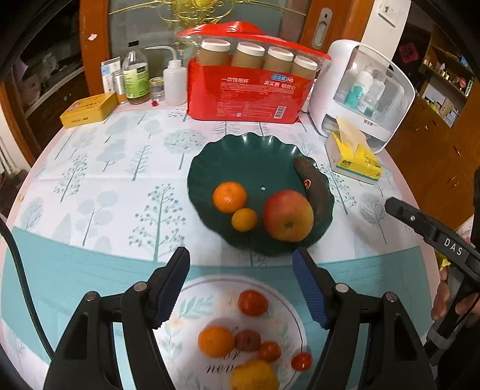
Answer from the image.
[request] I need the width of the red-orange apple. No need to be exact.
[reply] Around 7 cm.
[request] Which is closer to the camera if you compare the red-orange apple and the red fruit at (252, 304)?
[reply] The red fruit.
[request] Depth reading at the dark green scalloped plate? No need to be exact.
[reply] Around 34 cm.
